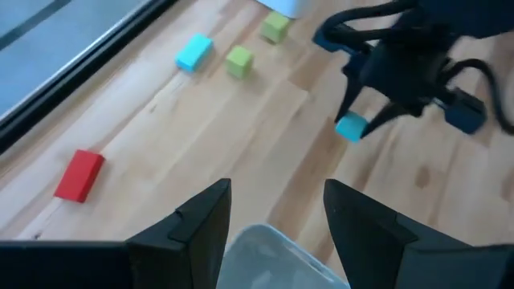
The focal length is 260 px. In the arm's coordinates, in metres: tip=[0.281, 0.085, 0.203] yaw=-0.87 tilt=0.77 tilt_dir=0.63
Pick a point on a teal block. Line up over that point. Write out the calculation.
Teal block: pixel (189, 59)
Going straight down, the gripper lands at: (256, 237)
Offset right in the picture ≈ -0.098 m
Offset up in the picture ≈ 0.241 m
Picture right, in the arm's axes = (cos(yaw), sin(yaw)) = (cos(-0.87), sin(-0.87)) = (0.645, -0.764)
Picture up, in the arm's axes = (-sin(yaw), cos(yaw)) = (0.764, 0.645)
Move = offset right × picture right + offset up × picture up = -0.098 × (0.645, -0.764) + 0.241 × (0.764, 0.645) = (0.121, 0.230) m
New position = tip + move = (0.281, 0.085) + (0.121, 0.230) = (0.402, 0.315) m
Distance to move = √(0.121² + 0.230²) = 0.260 m
Lined up before the move (within 0.02 m)? 0.260 ≥ 0.02, so no
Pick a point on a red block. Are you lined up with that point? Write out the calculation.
Red block: pixel (84, 165)
Going straight down, the gripper lands at: (256, 237)
Offset right in the picture ≈ -0.205 m
Offset up in the picture ≈ 0.077 m
Picture right, in the arm's axes = (cos(yaw), sin(yaw)) = (cos(-0.87), sin(-0.87)) = (0.645, -0.764)
Picture up, in the arm's axes = (-sin(yaw), cos(yaw)) = (0.764, 0.645)
Move = offset right × picture right + offset up × picture up = -0.205 × (0.645, -0.764) + 0.077 × (0.764, 0.645) = (-0.073, 0.206) m
New position = tip + move = (0.281, 0.085) + (-0.073, 0.206) = (0.208, 0.291) m
Distance to move = √((-0.073)² + 0.206²) = 0.219 m
Lined up (within 0.02 m)? 0.219 ≥ 0.02, so no
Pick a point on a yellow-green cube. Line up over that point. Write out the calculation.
Yellow-green cube: pixel (239, 59)
Going straight down, the gripper lands at: (256, 237)
Offset right in the picture ≈ -0.025 m
Offset up in the picture ≈ 0.232 m
Picture right, in the arm's axes = (cos(yaw), sin(yaw)) = (cos(-0.87), sin(-0.87)) = (0.645, -0.764)
Picture up, in the arm's axes = (-sin(yaw), cos(yaw)) = (0.764, 0.645)
Move = offset right × picture right + offset up × picture up = -0.025 × (0.645, -0.764) + 0.232 × (0.764, 0.645) = (0.161, 0.169) m
New position = tip + move = (0.281, 0.085) + (0.161, 0.169) = (0.442, 0.254) m
Distance to move = √(0.161² + 0.169²) = 0.233 m
Lined up before the move (within 0.02 m)? 0.233 ≥ 0.02, so no
